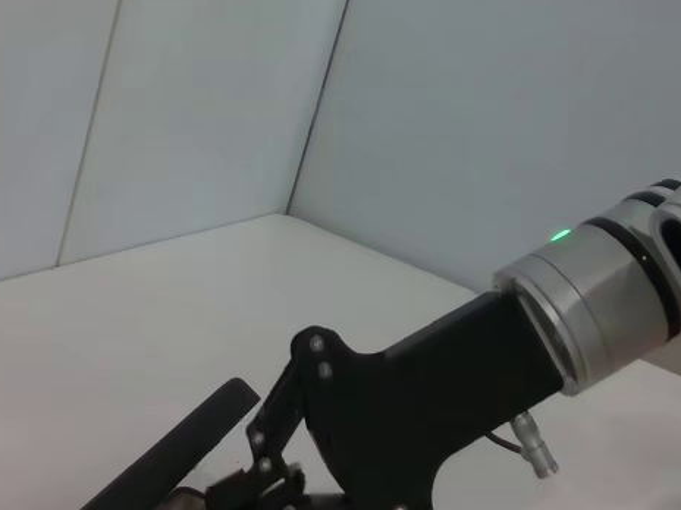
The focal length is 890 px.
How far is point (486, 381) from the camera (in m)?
0.32
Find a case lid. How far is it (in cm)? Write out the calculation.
Location: (176, 452)
Edges: (159, 440), (187, 473)
Apparent span = √((187 - 159)² + (473 - 440)²) = 43 px
Physical span ≈ 1.6 cm
Depth = focal length · physical span / apparent span = 890 · 1.6 / 43 = 33.1 cm
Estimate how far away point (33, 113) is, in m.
0.59
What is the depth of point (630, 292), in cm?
32.4
